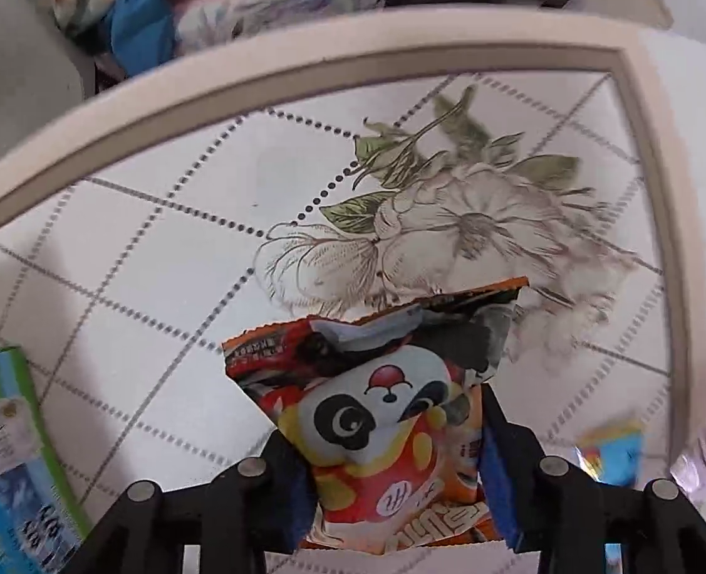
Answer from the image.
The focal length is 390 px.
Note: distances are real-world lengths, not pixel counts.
- How far apart, point to point, are the spot at x=222, y=520 and the spot at x=306, y=251? No need to be exact.
- approx. 12 centimeters
- Depth to the spot at x=616, y=468, please. No need to be exact.
- approx. 16 centimeters
- What depth would a depth sensor at the camera report for the spot at x=222, y=520? No need to be exact.
- approx. 6 centimeters
- Tell me which of the spot at x=319, y=18 and the spot at x=632, y=123 is more distant from the lens.
- the spot at x=319, y=18
- Please report the distance between the lens and the spot at x=450, y=180. No need to be exact.
- approx. 16 centimeters
- How far away does the spot at x=678, y=118 sit from the point where this was shot? No need to be exact.
- approx. 17 centimeters
